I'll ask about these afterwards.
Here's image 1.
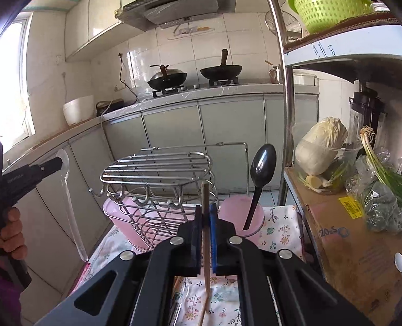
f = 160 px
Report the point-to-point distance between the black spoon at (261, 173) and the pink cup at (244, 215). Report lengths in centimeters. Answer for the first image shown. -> 5.6
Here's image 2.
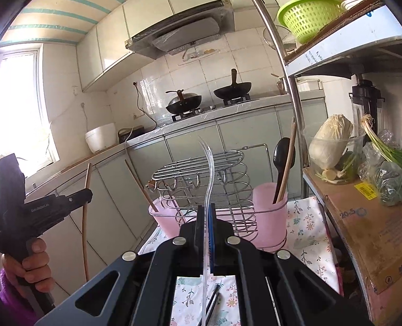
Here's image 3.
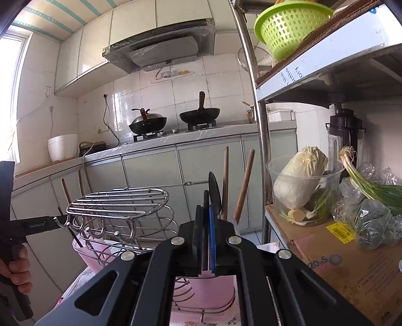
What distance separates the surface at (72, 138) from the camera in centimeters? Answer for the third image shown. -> 109.0
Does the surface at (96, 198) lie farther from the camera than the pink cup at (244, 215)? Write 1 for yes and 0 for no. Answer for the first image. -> 1
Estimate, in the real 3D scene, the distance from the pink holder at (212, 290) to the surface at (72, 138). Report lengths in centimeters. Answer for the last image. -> 154.1
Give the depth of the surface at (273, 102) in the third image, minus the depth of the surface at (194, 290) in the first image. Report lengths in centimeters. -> 22.8
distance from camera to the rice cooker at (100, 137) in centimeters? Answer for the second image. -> 126.1
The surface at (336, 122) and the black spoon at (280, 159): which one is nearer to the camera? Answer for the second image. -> black spoon at (280, 159)
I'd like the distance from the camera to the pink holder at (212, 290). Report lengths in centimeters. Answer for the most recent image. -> 14.2
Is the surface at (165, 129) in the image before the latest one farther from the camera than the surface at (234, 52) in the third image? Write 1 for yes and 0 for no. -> 0
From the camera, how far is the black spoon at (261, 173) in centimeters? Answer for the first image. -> 18.4
